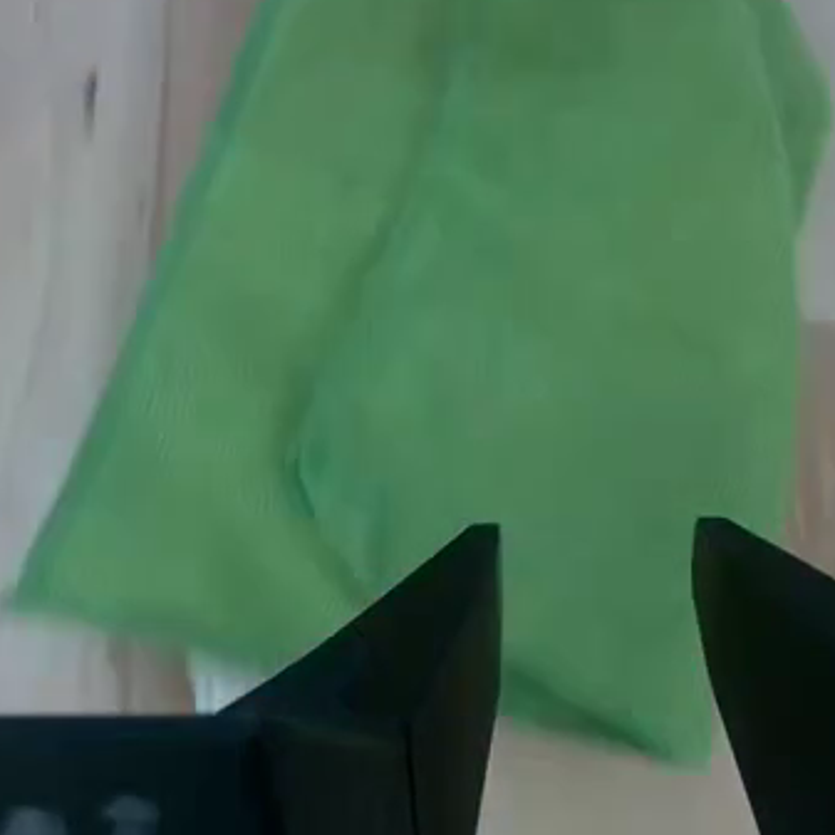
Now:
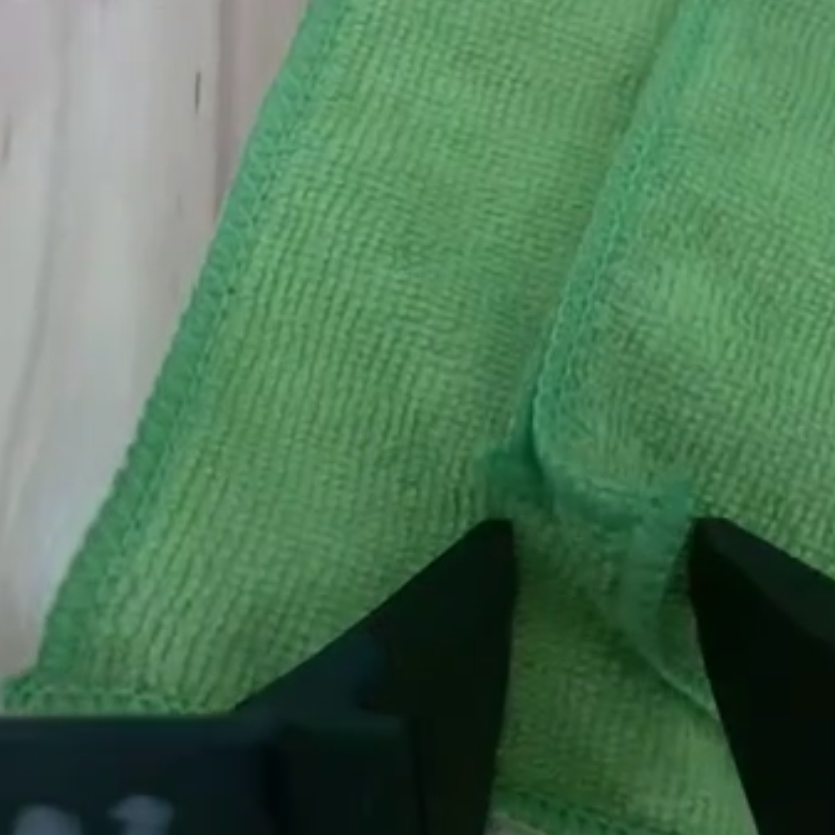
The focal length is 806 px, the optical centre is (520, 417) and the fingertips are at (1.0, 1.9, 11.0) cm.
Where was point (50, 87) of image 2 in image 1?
[51, 200]
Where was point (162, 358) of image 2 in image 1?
[102, 394]
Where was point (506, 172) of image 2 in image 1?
[313, 270]
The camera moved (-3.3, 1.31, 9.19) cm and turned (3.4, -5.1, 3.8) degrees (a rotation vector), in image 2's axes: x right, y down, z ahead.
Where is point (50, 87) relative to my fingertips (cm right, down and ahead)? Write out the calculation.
Match in image 1: (51, 200)
Lens distortion: small
Without the rotation = (51, 200) rotated by (-3.4, 5.1, -3.8) degrees = (137, 286)
Disparity in y = 286 - 87 = 199 px
Pixels from centre = 286 - 417 = -131 px
Depth = (focal length * move down - pixels from centre * move ahead) / disparity = (806 * 1.31 - (-131) * 9.19) / 199 = (1055.86 - (-1203.89)) / 199 = 2259.75 / 199 = 11.4 cm
Right of the camera = (x - centre x) * depth / focal length = (50 - 520) * 11.4 / 806 = -6.6 cm
Down from the camera = (y - centre y) * depth / focal length = (87 - 417) * 11.4 / 806 = -4.7 cm
From the fingertips = (right, down, depth) - fingertips = (-6.6, -4.7, 11.4) - (1.0, 1.9, 11.0) = (-7.6, -6.6, 0.4) cm
Between the fingers? no
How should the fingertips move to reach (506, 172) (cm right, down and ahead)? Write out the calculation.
Match in image 1: (313, 270)
Lens distortion: small
Without the rotation = (313, 270) rotated by (-3.4, 5.1, -3.8) degrees = (382, 333)
Disparity in y = 333 - 172 = 161 px
Pixels from centre = 333 - 417 = -84 px
Depth = (focal length * move down - pixels from centre * move ahead) / disparity = (806 * 1.31 - (-84) * 9.19) / 161 = (1055.86 - (-771.96)) / 161 = 1827.82 / 161 = 11.4 cm
Right of the camera = (x - centre x) * depth / focal length = (506 - 520) * 11.4 / 806 = -0.2 cm
Down from the camera = (y - centre y) * depth / focal length = (172 - 417) * 11.4 / 806 = -3.5 cm
From the fingertips = (right, down, depth) - fingertips = (-0.2, -3.5, 11.4) - (1.0, 1.9, 11.0) = (-1.2, -5.4, 0.4) cm
Between the fingers? no
